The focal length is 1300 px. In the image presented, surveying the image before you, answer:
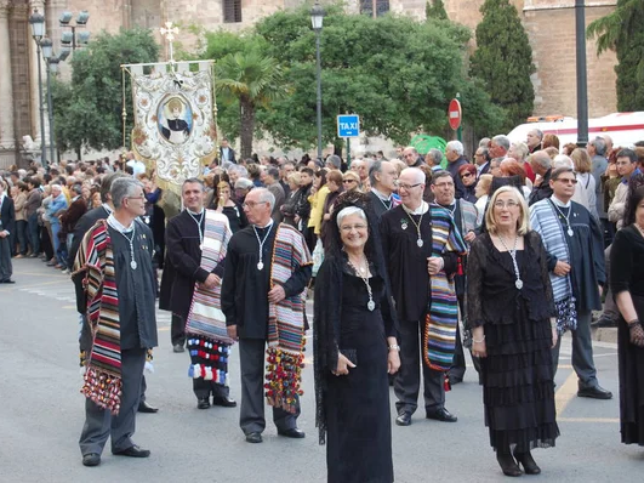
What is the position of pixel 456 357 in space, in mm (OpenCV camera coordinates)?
(1246, 1072, 12067)

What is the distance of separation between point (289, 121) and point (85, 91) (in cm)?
1072

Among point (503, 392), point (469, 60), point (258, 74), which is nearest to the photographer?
point (503, 392)

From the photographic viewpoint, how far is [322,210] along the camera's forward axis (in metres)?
17.5

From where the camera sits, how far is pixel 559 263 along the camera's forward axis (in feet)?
34.6

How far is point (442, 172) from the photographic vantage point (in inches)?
447

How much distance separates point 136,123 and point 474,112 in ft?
70.2

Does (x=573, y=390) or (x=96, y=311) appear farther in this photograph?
(x=573, y=390)

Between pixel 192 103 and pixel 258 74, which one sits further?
pixel 258 74

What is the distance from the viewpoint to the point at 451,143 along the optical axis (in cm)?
1675

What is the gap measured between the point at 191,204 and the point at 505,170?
3.02 meters

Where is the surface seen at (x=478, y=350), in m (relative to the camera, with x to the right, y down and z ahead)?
(1.04, 0.72, 8.65)

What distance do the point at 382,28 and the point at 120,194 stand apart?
2792cm

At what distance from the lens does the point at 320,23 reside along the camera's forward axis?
93.4ft

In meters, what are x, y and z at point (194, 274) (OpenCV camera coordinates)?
(-1.11, 0.29, 11.37)

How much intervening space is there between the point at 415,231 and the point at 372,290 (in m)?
2.61

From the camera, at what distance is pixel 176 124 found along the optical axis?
18340 millimetres

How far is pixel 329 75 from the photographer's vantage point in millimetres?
35472

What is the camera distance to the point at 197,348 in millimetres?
11170

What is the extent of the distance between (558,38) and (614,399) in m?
31.2

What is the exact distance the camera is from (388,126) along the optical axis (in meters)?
36.9

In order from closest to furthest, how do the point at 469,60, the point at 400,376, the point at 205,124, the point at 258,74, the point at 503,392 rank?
the point at 503,392 → the point at 400,376 → the point at 205,124 → the point at 258,74 → the point at 469,60
